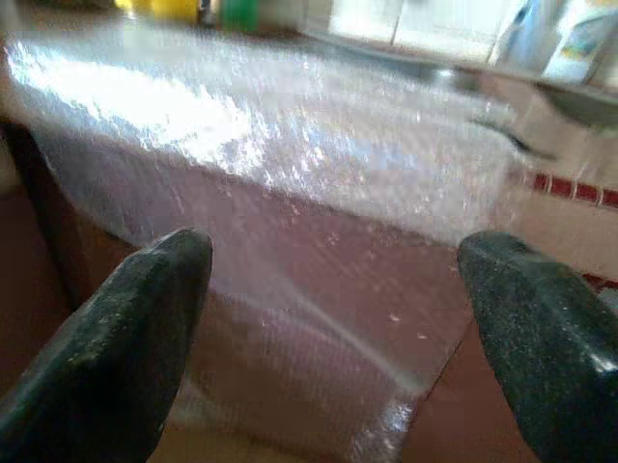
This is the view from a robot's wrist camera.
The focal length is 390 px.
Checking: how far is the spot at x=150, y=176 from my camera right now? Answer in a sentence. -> The camera depth at the spot at x=150, y=176 is 0.408 m.
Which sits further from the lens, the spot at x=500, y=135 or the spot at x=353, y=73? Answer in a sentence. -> As for the spot at x=353, y=73 and the spot at x=500, y=135, the farther away is the spot at x=353, y=73.
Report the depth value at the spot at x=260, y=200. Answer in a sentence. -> In this image, the depth of the spot at x=260, y=200 is roughly 0.360 m.
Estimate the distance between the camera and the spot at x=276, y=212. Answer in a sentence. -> The photo places the spot at x=276, y=212 at a depth of 0.364 m.
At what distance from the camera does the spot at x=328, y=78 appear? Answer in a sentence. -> In this image, the depth of the spot at x=328, y=78 is roughly 0.355 m.
